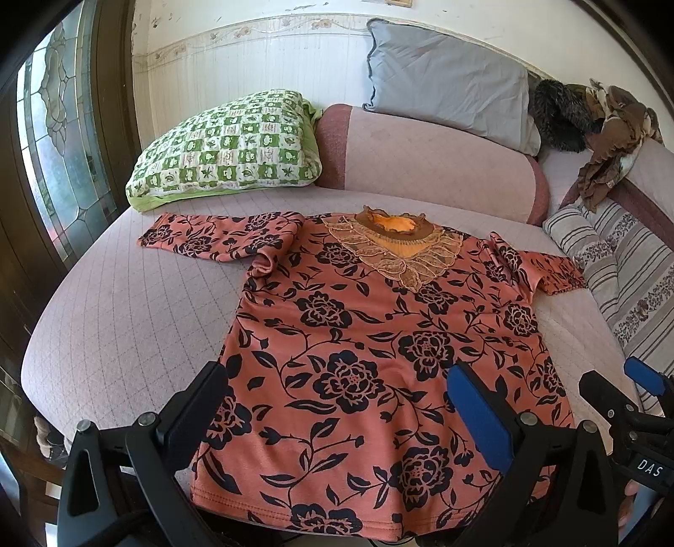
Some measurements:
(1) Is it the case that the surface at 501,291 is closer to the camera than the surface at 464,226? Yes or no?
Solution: Yes
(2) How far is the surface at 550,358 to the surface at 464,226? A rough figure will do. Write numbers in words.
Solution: Forty-one centimetres
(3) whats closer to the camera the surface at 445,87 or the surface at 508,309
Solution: The surface at 508,309
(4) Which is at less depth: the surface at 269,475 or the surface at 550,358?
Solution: The surface at 269,475
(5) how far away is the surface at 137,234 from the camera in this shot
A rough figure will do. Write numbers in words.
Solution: Forty-five centimetres
